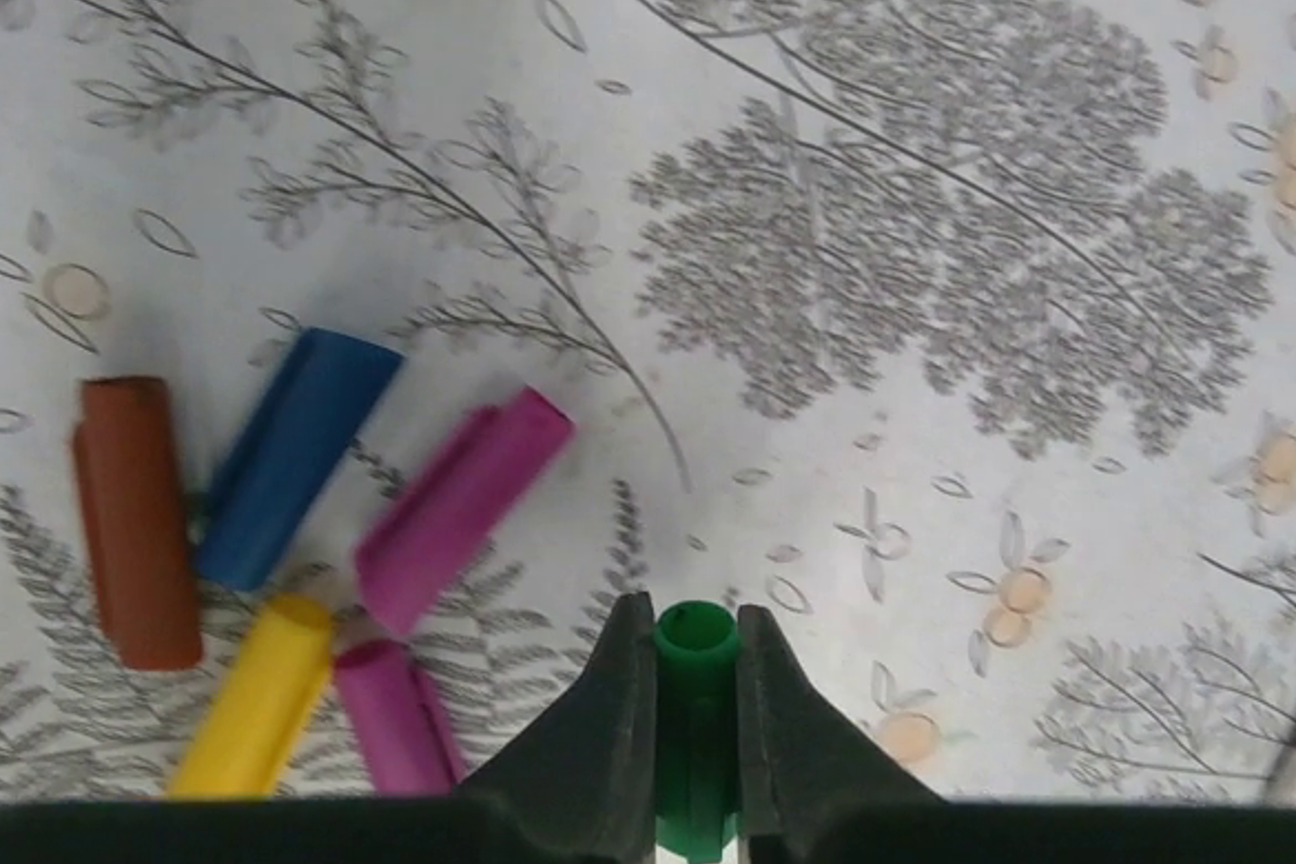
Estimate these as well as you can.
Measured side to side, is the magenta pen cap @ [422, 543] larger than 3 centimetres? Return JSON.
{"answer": false}
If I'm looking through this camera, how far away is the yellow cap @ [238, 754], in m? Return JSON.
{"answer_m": 0.14}
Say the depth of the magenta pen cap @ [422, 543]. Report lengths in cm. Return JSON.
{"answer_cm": 14}
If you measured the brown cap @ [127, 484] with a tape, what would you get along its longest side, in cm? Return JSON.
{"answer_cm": 4}
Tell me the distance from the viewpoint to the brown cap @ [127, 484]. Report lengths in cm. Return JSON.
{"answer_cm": 13}
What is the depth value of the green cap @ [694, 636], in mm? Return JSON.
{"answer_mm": 130}
